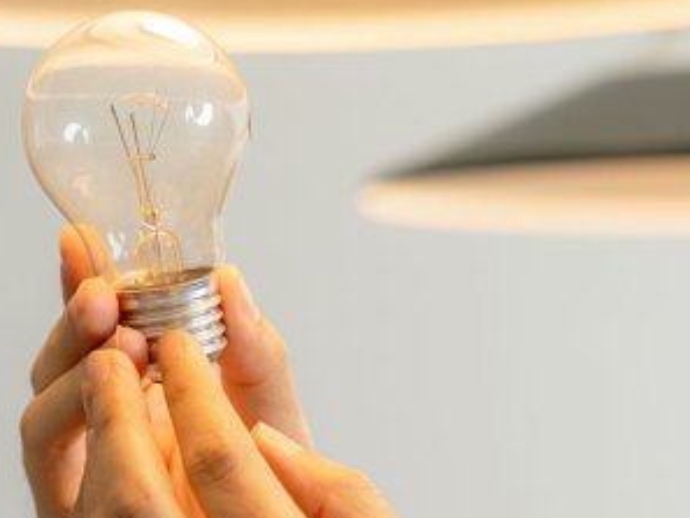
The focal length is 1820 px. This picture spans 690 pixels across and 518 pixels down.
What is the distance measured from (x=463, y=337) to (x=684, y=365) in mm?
302

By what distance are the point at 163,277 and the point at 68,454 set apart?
7.0 inches

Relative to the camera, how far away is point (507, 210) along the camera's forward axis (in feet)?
4.60

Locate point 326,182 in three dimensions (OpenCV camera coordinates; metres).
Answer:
(-0.03, -0.10, 2.49)

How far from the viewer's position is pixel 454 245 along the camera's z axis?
8.13ft

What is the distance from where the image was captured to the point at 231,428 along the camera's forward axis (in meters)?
0.68

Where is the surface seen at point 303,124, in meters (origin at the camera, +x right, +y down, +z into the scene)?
(-0.06, -0.18, 2.49)

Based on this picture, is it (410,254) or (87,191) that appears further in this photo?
(410,254)

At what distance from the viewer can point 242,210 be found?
2487 millimetres

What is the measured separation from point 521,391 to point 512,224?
1049 mm

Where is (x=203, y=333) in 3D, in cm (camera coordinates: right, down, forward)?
(-5, 3, 71)

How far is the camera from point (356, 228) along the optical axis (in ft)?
8.16

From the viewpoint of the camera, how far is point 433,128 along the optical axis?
2.49m

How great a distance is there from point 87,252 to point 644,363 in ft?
5.85

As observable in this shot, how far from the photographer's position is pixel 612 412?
8.13 feet

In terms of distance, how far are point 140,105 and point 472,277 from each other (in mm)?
1814

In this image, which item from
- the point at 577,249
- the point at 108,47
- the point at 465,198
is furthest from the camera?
the point at 577,249

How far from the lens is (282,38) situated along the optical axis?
657 millimetres

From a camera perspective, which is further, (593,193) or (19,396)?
(19,396)

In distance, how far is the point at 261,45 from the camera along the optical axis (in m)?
0.67

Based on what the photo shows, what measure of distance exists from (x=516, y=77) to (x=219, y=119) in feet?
5.91

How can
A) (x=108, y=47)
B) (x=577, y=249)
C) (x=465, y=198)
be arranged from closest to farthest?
(x=108, y=47), (x=465, y=198), (x=577, y=249)

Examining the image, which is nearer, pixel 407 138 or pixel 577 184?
pixel 577 184
